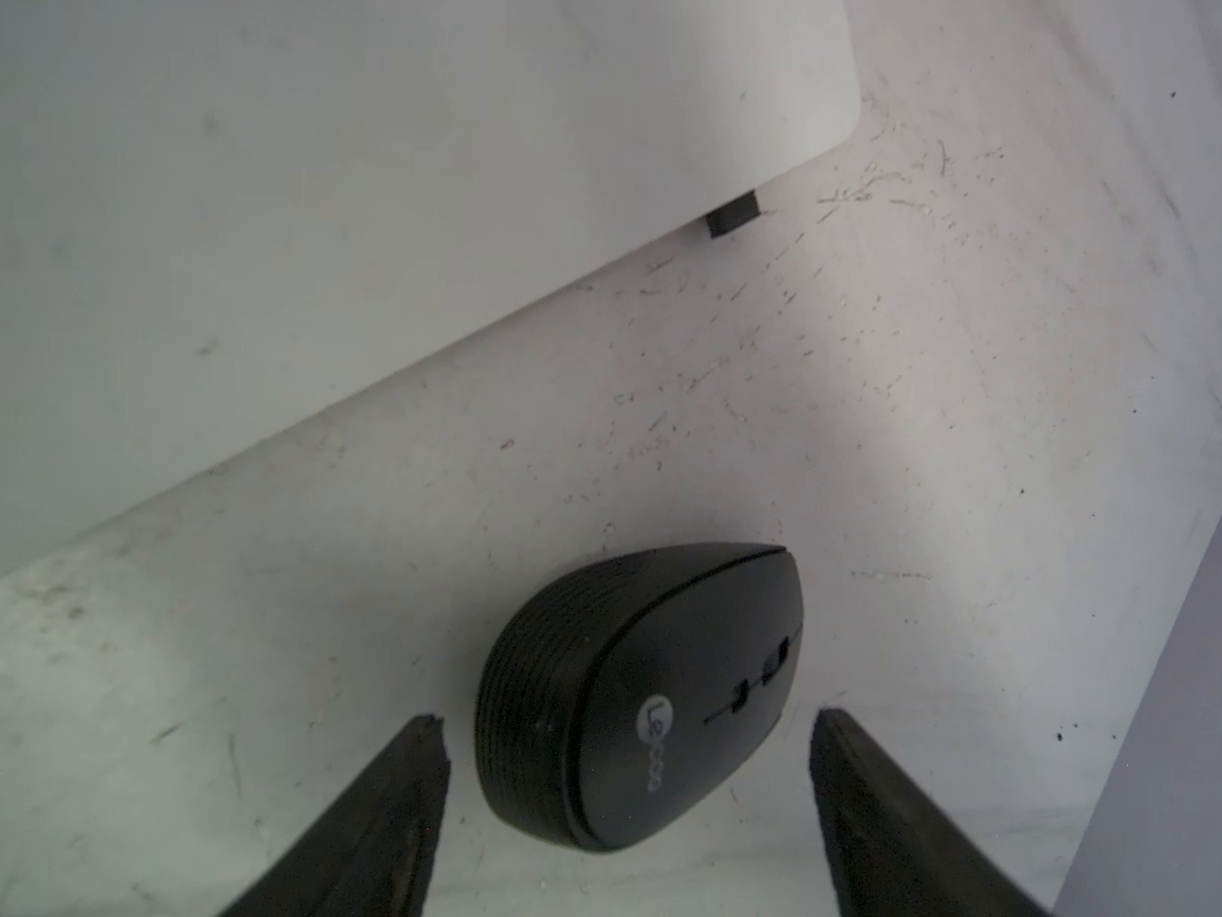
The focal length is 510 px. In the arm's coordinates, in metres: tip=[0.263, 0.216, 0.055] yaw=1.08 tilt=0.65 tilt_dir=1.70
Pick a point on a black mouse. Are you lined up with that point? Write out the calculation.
Black mouse: at (639, 697)
Going straight down, the gripper lands at: (609, 720)
Gap right in the picture ≈ 0.007 m
Gap up in the picture ≈ 0.002 m
Picture right, in the arm's axes = (cos(yaw), sin(yaw)) = (cos(1.08), sin(1.08)) = (0.471, 0.882)
Picture up, in the arm's axes = (-sin(yaw), cos(yaw)) = (-0.882, 0.471)
Move = gap right · picture right + gap up · picture up = 0.007 · (0.471, 0.882) + 0.002 · (-0.882, 0.471) = (0.002, 0.007) m
Goal = tip + move = (0.263, 0.216) + (0.002, 0.007) = (0.265, 0.223) m
Length of the move = √(0.002² + 0.007²) = 0.007 m
Lined up (within 0.02 m)? 0.007 < 0.02, so yes
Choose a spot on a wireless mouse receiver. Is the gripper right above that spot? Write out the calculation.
Wireless mouse receiver: at (731, 215)
Going straight down, the gripper lands at: (609, 720)
Gap right in the picture ≈ 0.045 m
Gap up in the picture ≈ 0.101 m
Picture right, in the arm's axes = (cos(yaw), sin(yaw)) = (cos(1.08), sin(1.08)) = (0.471, 0.882)
Picture up, in the arm's axes = (-sin(yaw), cos(yaw)) = (-0.882, 0.471)
Move = gap right · picture right + gap up · picture up = 0.045 · (0.471, 0.882) + 0.101 · (-0.882, 0.471) = (-0.068, 0.087) m
Goal = tip + move = (0.263, 0.216) + (-0.068, 0.087) = (0.195, 0.303) m
Length of the move = √((-0.068)² + 0.087²) = 0.110 m
Lined up (within 0.02 m)? 0.110 ≥ 0.02, so no
